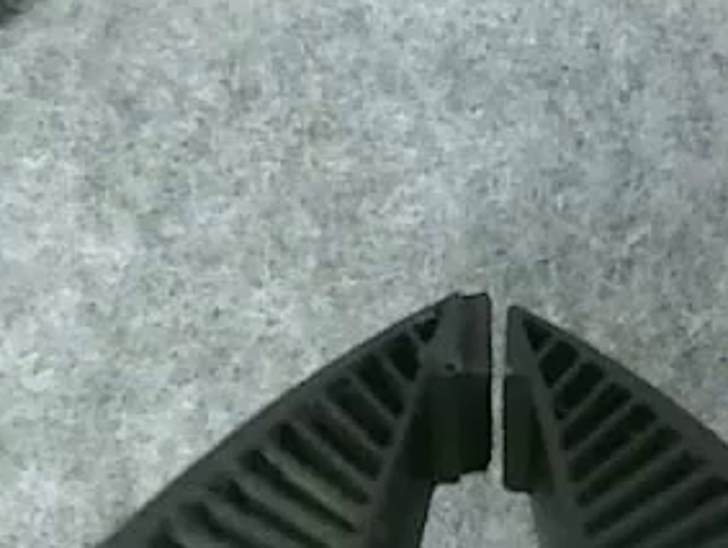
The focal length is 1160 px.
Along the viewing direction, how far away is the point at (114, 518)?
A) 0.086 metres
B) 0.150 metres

B)

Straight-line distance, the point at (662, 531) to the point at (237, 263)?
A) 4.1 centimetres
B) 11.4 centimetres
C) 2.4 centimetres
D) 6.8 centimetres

D)

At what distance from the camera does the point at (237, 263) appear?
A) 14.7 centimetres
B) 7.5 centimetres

A)

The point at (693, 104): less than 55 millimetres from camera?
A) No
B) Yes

A)

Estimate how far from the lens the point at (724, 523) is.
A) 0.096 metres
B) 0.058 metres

A)

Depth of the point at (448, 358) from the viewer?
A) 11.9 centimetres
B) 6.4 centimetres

A)

